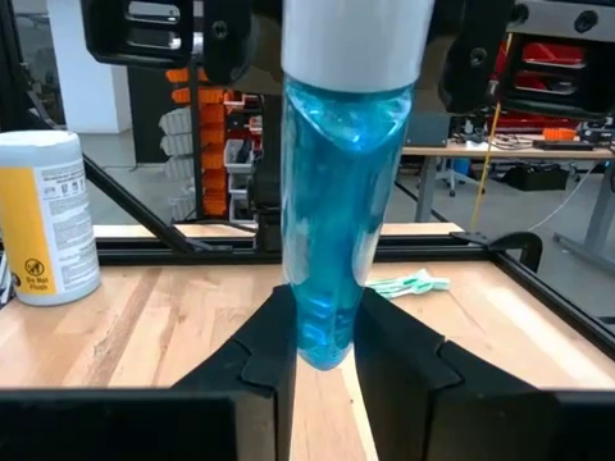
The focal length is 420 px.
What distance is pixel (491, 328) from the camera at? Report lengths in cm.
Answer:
52.1 centimeters
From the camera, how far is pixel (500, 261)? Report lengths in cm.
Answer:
69.0 centimeters
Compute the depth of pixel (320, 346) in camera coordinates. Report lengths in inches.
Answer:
3.9 inches
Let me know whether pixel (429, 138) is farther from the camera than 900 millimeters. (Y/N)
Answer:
Y
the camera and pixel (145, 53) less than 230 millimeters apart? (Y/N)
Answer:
Y
